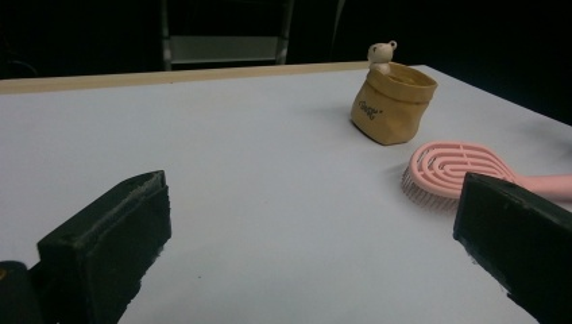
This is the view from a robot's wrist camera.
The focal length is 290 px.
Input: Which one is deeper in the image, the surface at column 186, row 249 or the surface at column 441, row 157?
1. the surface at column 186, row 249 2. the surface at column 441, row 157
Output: 2
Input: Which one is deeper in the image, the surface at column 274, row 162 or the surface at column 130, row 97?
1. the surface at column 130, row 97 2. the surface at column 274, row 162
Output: 1
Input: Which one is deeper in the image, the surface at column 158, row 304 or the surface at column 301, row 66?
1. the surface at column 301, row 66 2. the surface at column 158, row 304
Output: 1
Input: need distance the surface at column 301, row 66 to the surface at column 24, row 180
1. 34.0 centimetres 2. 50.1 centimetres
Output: 2
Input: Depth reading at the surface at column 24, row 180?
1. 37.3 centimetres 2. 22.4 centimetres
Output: 2
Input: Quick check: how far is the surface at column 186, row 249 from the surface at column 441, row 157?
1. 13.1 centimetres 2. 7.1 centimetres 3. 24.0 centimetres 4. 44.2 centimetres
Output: 3
